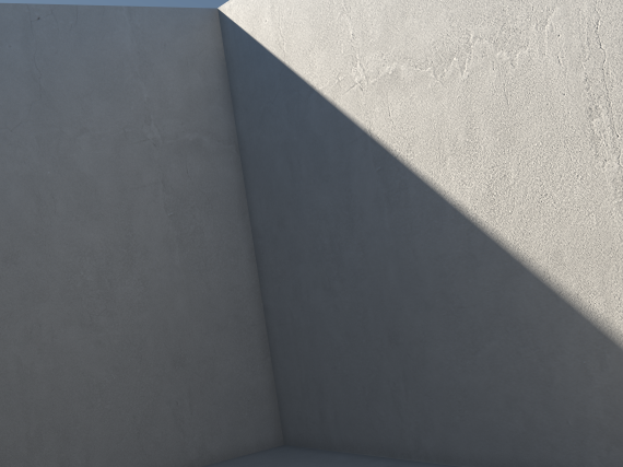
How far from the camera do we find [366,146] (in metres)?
4.98

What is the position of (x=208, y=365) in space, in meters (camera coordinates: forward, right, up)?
(5.75, -0.62, -0.79)

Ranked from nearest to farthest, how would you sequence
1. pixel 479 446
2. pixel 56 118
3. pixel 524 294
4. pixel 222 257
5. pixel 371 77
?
pixel 524 294, pixel 479 446, pixel 371 77, pixel 56 118, pixel 222 257

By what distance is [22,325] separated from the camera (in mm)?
5161

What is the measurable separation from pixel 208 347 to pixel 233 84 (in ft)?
5.34

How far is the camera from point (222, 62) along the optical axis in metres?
6.05

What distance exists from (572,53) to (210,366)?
115 inches

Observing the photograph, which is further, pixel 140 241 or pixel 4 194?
pixel 140 241

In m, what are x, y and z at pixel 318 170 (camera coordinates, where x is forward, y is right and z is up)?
(5.36, 0.04, 0.35)

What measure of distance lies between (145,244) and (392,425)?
1.78m

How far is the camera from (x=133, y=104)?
5679 millimetres

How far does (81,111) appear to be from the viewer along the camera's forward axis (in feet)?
18.0

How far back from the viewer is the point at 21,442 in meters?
5.08

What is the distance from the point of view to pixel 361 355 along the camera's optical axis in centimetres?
521

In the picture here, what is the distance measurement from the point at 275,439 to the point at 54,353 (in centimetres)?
151

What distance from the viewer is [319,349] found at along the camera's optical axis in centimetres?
553

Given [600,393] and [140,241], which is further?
[140,241]

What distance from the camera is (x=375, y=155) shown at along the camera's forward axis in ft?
16.2

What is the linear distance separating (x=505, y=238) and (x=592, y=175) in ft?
1.81

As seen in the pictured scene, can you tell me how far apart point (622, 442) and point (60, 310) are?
3.01 metres

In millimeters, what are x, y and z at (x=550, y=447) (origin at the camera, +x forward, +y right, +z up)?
(4157, 1025, -921)

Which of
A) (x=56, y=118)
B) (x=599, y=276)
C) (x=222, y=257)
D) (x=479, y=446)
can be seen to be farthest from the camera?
(x=222, y=257)

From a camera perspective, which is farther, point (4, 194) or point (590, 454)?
point (4, 194)
